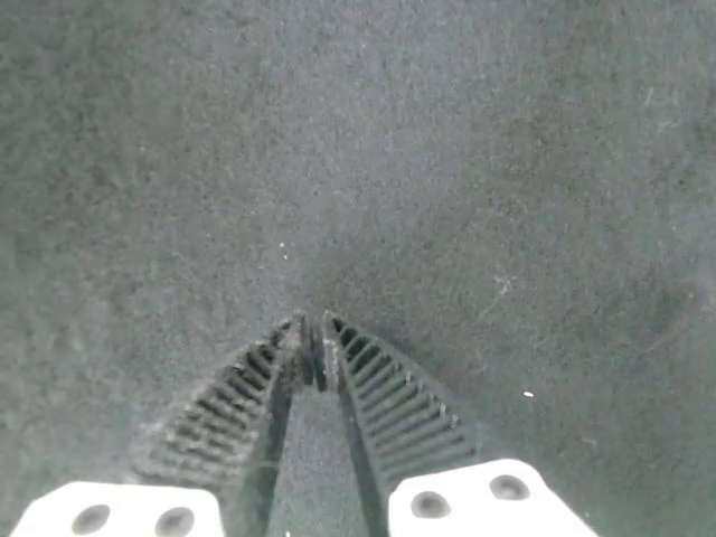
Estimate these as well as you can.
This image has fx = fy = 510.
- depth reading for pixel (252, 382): 103 millimeters
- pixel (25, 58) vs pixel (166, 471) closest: pixel (166, 471)
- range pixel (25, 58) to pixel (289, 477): 122 millimeters
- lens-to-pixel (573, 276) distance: 137 millimeters
